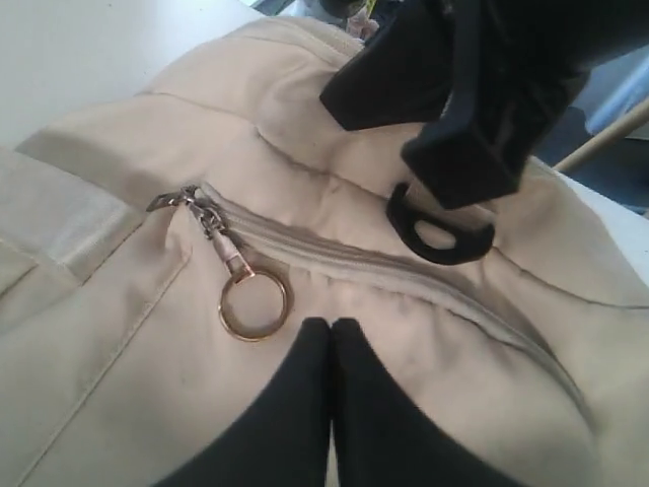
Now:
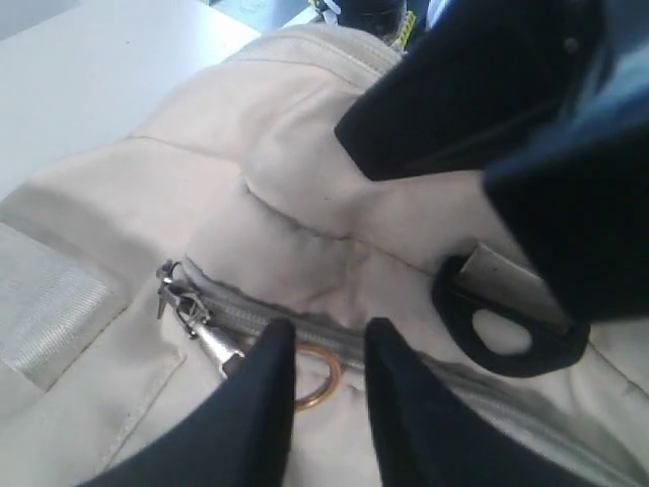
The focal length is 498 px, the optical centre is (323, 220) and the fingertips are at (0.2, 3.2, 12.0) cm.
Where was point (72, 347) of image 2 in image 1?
[103, 250]
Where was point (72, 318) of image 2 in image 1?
[104, 227]
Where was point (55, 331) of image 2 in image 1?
[91, 236]
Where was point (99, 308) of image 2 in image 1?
[123, 222]
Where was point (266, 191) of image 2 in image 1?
[271, 135]
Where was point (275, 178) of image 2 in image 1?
[277, 126]
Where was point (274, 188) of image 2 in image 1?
[277, 133]
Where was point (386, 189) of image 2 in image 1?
[356, 136]
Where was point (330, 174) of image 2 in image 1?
[316, 125]
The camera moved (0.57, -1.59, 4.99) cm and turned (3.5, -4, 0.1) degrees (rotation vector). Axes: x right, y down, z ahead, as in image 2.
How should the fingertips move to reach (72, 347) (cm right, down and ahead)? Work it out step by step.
In image 1: (103, 250)
Lens distortion: small
Corrected for the turn = (103, 250) rotated by (-3.5, 4, -0.1) degrees = (142, 280)
Shift in x = 142 - 72 = 70 px
Pixels from centre = 142 - 323 = -181 px
Depth = (focal length * move right - pixels from centre * move ahead) / shift = (498 * 0.57 - (-181) * 4.99) / 70 = (283.86 - (-903.19)) / 70 = 1187.05 / 70 = 17.0 cm
Right of the camera ~ -8.4 cm
Down from the camera ~ 4.3 cm
From the fingertips = (right, down, depth) - fingertips = (-8.4, 4.3, 17.0) - (0.2, 3.2, 12.0) = (-8.6, 1.1, 5.0) cm
Is that point where the fingertips would close? no
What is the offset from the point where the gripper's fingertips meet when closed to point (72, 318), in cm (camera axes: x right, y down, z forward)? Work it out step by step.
In image 1: (104, 227)
Lens distortion: small
Corrected for the turn = (104, 227) rotated by (-3.5, 4, -0.1) degrees = (144, 257)
Shift in x = 144 - 72 = 72 px
Pixels from centre = 144 - 323 = -179 px
Depth = (focal length * move right - pixels from centre * move ahead) / shift = (498 * 0.57 - (-179) * 4.99) / 72 = (283.86 - (-893.21)) / 72 = 1177.07 / 72 = 16.3 cm
Right of the camera = (x - centre x) * depth / focal length = (72 - 323) * 16.3 / 498 = -8.2 cm
Down from the camera = (y - centre y) * depth / focal length = (318 - 220) * 16.3 / 498 = 3.2 cm
From the fingertips = (right, down, depth) - fingertips = (-8.2, 3.2, 16.3) - (0.2, 3.2, 12.0) = (-8.4, 0.0, 4.3) cm
Is that point where the fingertips would close? no
